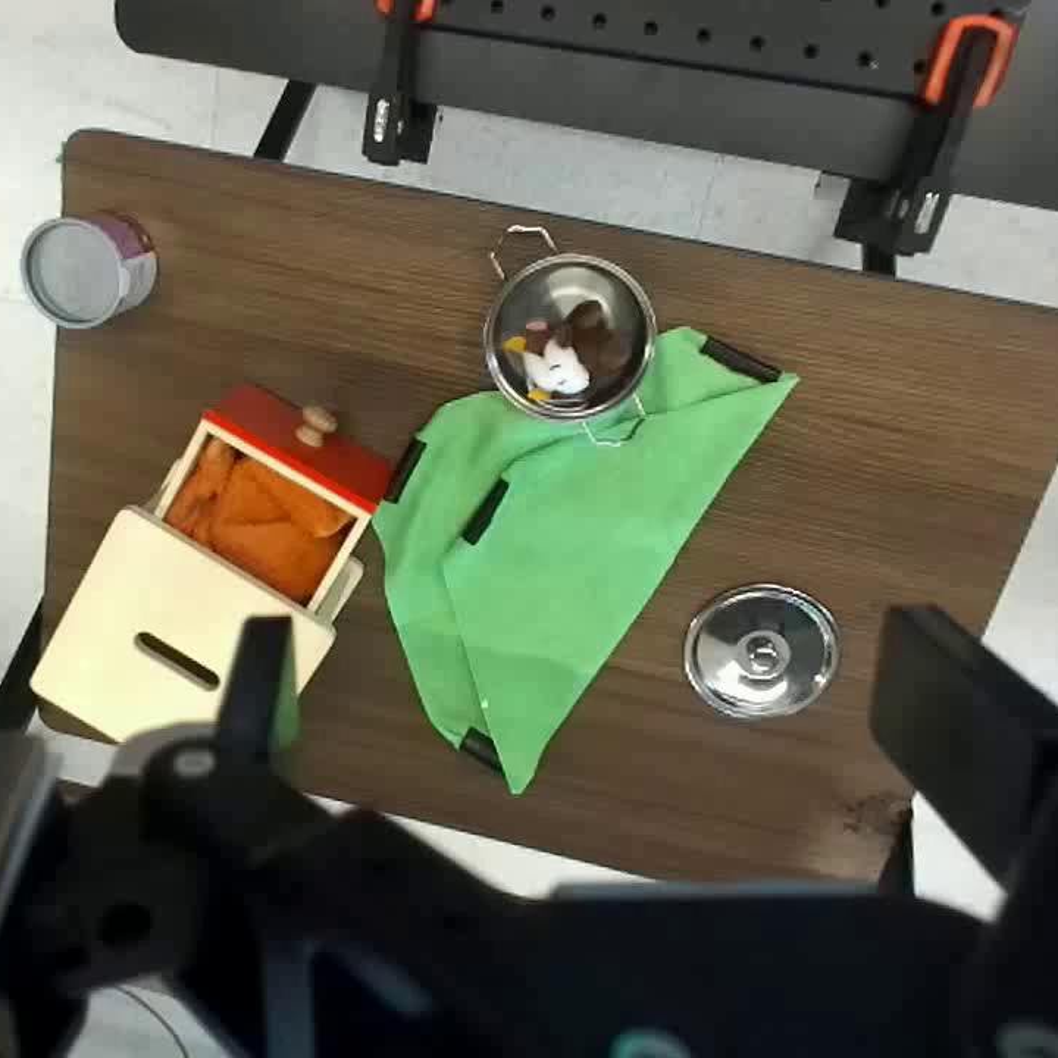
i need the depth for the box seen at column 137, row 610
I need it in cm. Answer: About 66.6 centimeters from the camera.
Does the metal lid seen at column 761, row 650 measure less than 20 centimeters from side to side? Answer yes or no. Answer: Yes
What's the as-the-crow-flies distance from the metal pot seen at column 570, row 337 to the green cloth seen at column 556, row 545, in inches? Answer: I'd say 5.7 inches.
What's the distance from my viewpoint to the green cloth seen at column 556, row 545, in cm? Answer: It's about 70.2 centimeters away.
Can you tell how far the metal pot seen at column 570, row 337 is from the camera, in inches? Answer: Around 24.5 inches.
